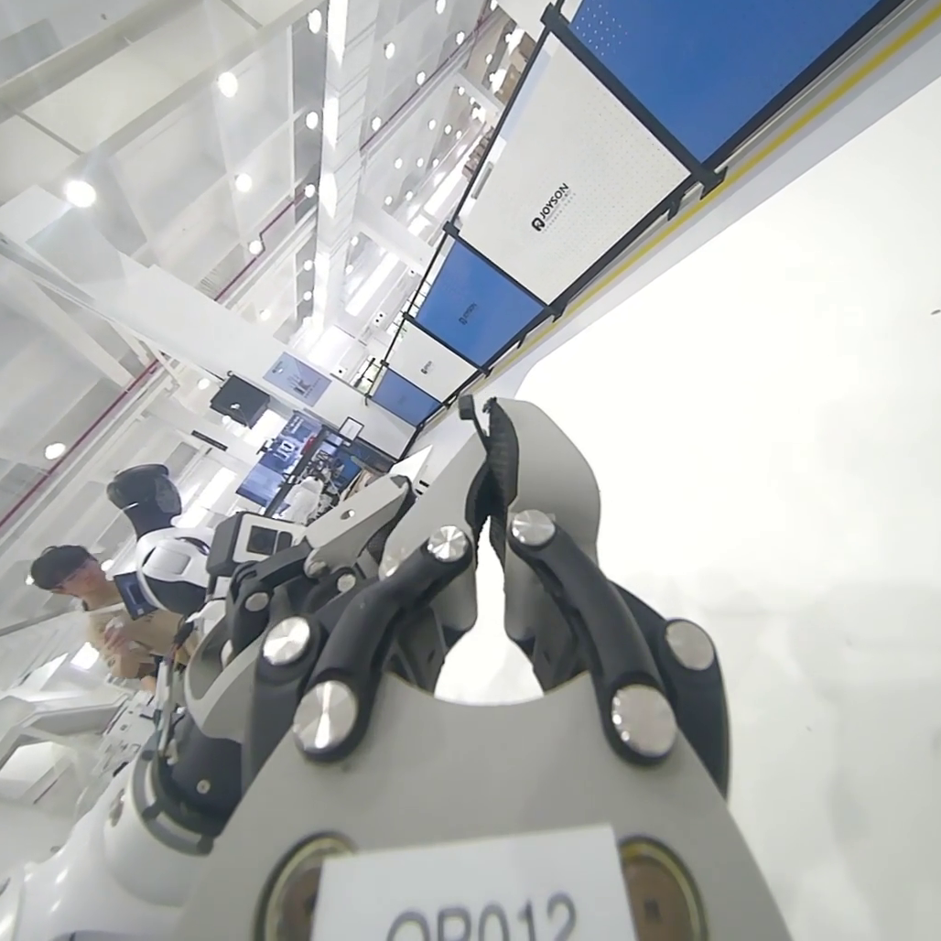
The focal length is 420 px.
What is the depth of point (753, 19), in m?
1.537
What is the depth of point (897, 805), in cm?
12.1
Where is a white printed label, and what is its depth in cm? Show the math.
Pixel: (555, 885)
Edge pixels: (320, 883), (623, 883)
Size in pixels = 623 − 320 = 303 px
Physical size ≈ 3.5 cm
Depth = focal length × physical size ÷ size in pixels = 420 × 3.5 ÷ 303 = 4.9 cm
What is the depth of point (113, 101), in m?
3.084
